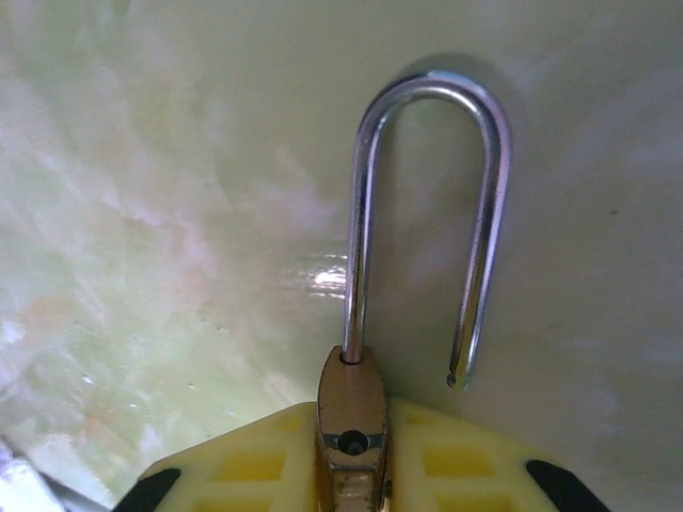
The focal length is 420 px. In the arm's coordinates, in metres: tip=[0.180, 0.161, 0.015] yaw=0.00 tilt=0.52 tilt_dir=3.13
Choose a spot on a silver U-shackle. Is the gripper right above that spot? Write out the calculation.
Silver U-shackle: at (428, 91)
Where the gripper would land: (362, 405)
Error right in the picture: about 0.014 m
Error up in the picture: about 0.068 m
Picture right, in the arm's axes = (cos(yaw), sin(yaw)) = (cos(0.00), sin(0.00)) = (1.000, 0.000)
Picture up, in the arm's axes = (-sin(yaw), cos(yaw)) = (0.000, 1.000)
Move = error right * picture right + error up * picture up = 0.014 * (1.000, 0.000) + 0.068 * (0.000, 1.000) = (0.014, 0.068) m
Target = tip + move = (0.180, 0.161) + (0.014, 0.068) = (0.194, 0.229) m
Distance to move = sqrt(0.014^2 + 0.068^2) = 0.069 m
Lined up (within 0.02 m)? 0.069 >= 0.02, so no
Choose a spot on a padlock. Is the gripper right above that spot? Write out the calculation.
Padlock: at (352, 421)
Where the gripper would land: (362, 405)
Error right in the picture: about 0.008 m (as if seen from straight overhead; perspective puts the point's pixel left of the landing spot)
Error up in the picture: about 0.014 m (as if seen from straight overhead; perspective puts the point's pixel below the landing spot)
Picture right, in the arm's axes = (cos(yaw), sin(yaw)) = (cos(0.00), sin(0.00)) = (1.000, 0.000)
Picture up, in the arm's axes = (-sin(yaw), cos(yaw)) = (0.000, 1.000)
Move = error right * picture right + error up * picture up = 0.008 * (1.000, 0.000) + 0.014 * (0.000, 1.000) = (0.008, 0.014) m
Target = tip + move = (0.180, 0.161) + (0.008, 0.014) = (0.188, 0.175) m
Distance to move = sqrt(0.008^2 + 0.014^2) = 0.016 m
Lined up (within 0.02 m)? 0.016 < 0.02, so yes
